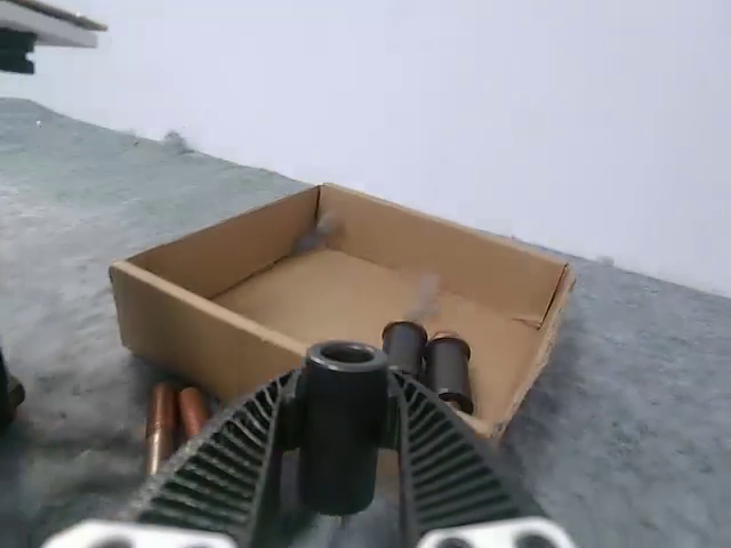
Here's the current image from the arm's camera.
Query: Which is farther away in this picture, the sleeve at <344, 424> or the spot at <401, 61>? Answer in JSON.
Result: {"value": "spot at <401, 61>"}
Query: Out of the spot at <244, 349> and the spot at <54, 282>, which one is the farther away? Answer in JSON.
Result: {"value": "spot at <54, 282>"}
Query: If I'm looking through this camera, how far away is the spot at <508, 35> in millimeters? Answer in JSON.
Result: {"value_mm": 360}
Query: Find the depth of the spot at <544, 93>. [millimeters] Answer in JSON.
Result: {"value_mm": 365}
